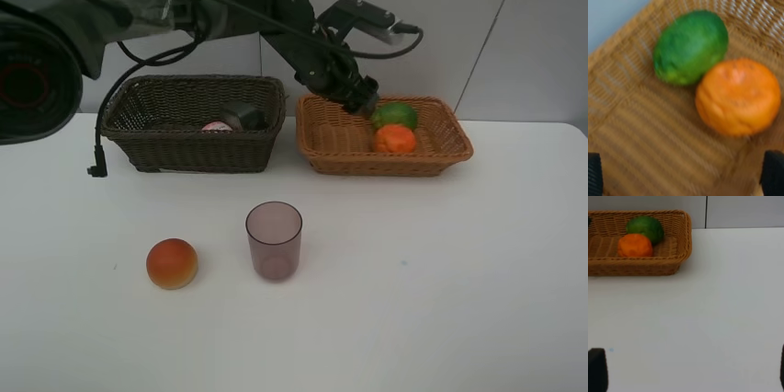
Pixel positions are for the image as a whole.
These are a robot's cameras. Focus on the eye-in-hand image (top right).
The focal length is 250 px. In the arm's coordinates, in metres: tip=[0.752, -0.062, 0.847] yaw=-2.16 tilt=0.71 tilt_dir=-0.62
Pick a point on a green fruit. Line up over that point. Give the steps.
Green fruit: pixel (690, 47)
Spot straight below the gripper: (673, 169)
Offset right in the picture ≈ 0.013 m
Offset up in the picture ≈ 0.098 m
Picture right, in the arm's axes = (cos(yaw), sin(yaw)) = (cos(-2.16), sin(-2.16)) = (-0.556, -0.831)
Picture up, in the arm's axes = (-sin(yaw), cos(yaw)) = (0.831, -0.556)
Move = offset right × picture right + offset up × picture up = 0.013 × (-0.556, -0.831) + 0.098 × (0.831, -0.556) = (0.074, -0.065) m
Goal = tip + move = (0.752, -0.062) + (0.074, -0.065) = (0.826, -0.127) m
Distance to move = √(0.074² + (-0.065)²) = 0.098 m
Already lined up (within 0.02 m)? 0.098 ≥ 0.02, so no
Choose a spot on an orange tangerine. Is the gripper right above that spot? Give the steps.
Orange tangerine: pixel (738, 96)
Spot straight below the gripper: (673, 169)
Offset right in the picture ≈ 0.051 m
Offset up in the picture ≈ 0.055 m
Picture right, in the arm's axes = (cos(yaw), sin(yaw)) = (cos(-2.16), sin(-2.16)) = (-0.556, -0.831)
Picture up, in the arm's axes = (-sin(yaw), cos(yaw)) = (0.831, -0.556)
Move = offset right × picture right + offset up × picture up = 0.051 × (-0.556, -0.831) + 0.055 × (0.831, -0.556) = (0.017, -0.073) m
Goal = tip + move = (0.752, -0.062) + (0.017, -0.073) = (0.769, -0.135) m
Distance to move = √(0.017² + (-0.073)²) = 0.075 m
Lined up (within 0.02 m)? 0.075 ≥ 0.02, so no
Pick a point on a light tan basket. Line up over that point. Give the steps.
Light tan basket: pixel (642, 134)
Spot straight below the gripper: (673, 169)
Offset right in the picture ≈ -0.031 m
Offset up in the picture ≈ 0.032 m
Picture right, in the arm's axes = (cos(yaw), sin(yaw)) = (cos(-2.16), sin(-2.16)) = (-0.556, -0.831)
Picture up, in the arm's axes = (-sin(yaw), cos(yaw)) = (0.831, -0.556)
Move = offset right × picture right + offset up × picture up = -0.031 × (-0.556, -0.831) + 0.032 × (0.831, -0.556) = (0.044, 0.008) m
Goal = tip + move = (0.752, -0.062) + (0.044, 0.008) = (0.796, -0.054) m
Distance to move = √(0.044² + 0.008²) = 0.045 m
Already lined up (within 0.02 m)? 0.045 ≥ 0.02, so no
